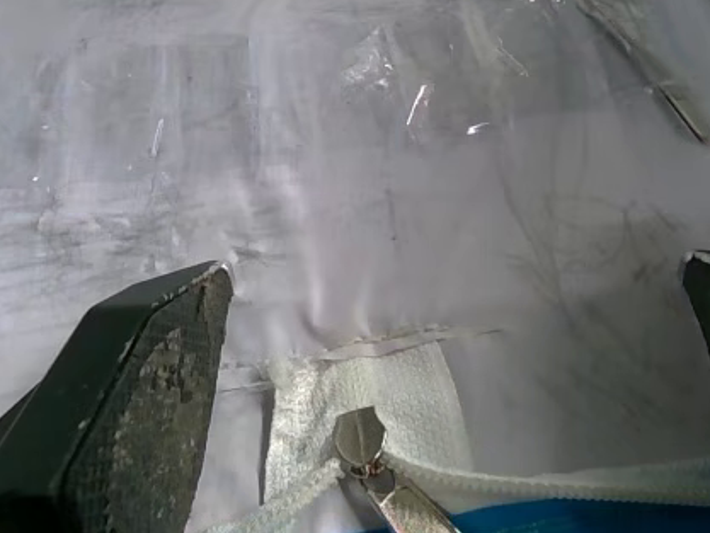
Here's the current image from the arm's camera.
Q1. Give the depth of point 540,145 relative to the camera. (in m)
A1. Roughly 0.117 metres

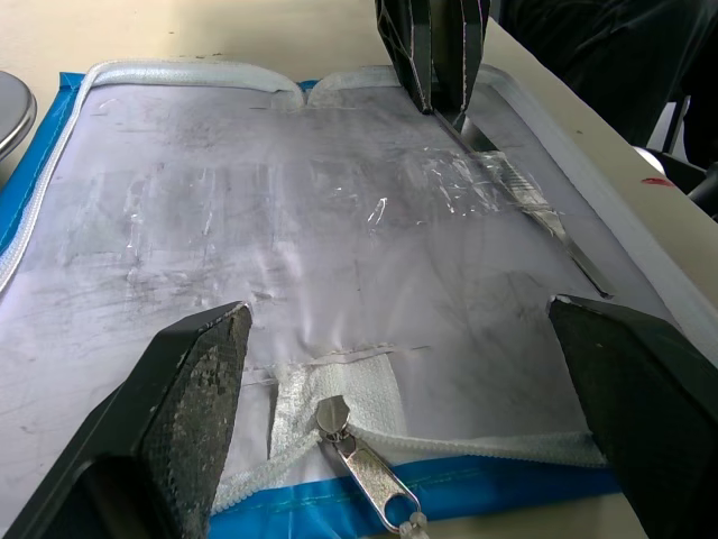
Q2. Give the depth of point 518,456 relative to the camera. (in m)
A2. Roughly 0.082 metres

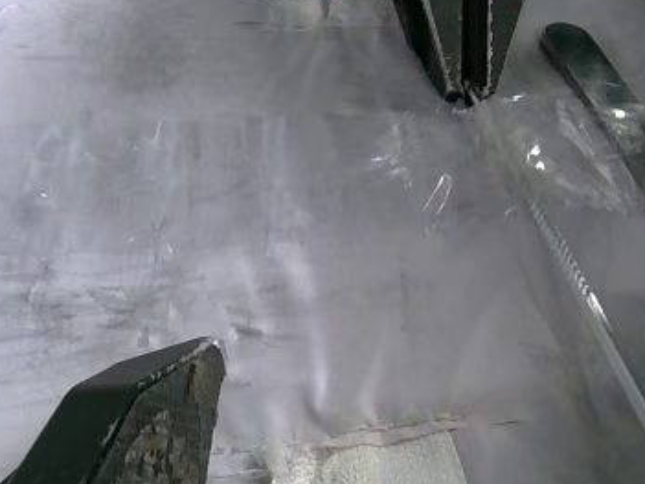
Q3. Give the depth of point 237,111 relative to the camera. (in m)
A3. Roughly 0.146 metres

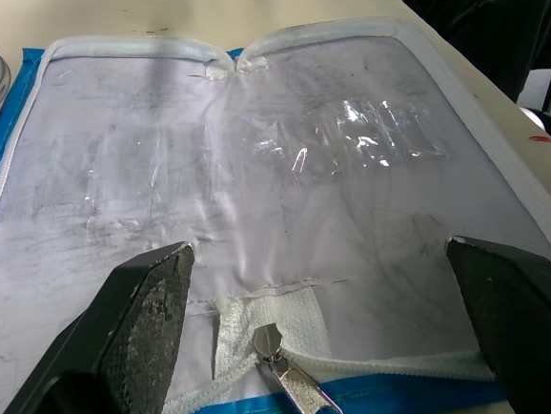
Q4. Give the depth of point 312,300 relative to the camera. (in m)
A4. Roughly 0.093 metres

